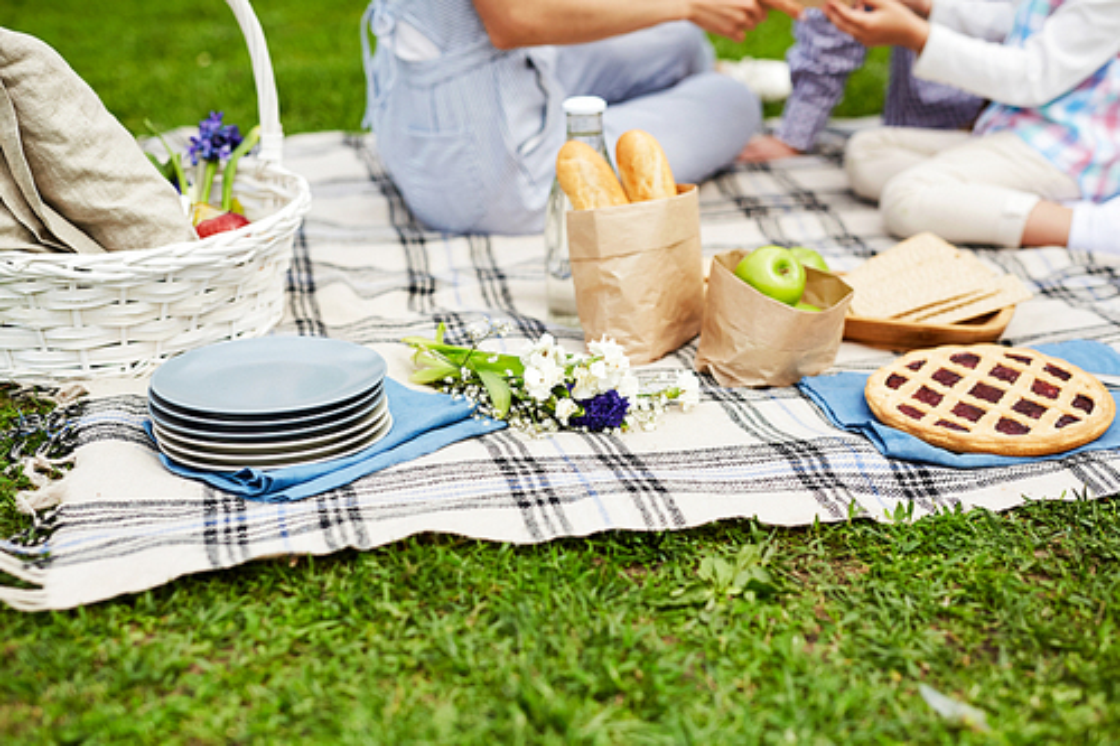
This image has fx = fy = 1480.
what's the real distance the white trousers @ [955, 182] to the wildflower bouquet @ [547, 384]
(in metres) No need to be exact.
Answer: 0.9
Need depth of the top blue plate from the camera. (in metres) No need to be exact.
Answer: 1.5
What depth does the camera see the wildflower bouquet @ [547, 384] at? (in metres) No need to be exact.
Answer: 1.6
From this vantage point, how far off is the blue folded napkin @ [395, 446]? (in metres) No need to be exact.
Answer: 1.6
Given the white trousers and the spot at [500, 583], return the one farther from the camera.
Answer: white trousers
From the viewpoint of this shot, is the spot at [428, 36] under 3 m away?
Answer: yep
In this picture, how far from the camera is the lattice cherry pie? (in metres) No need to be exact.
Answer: 1.6
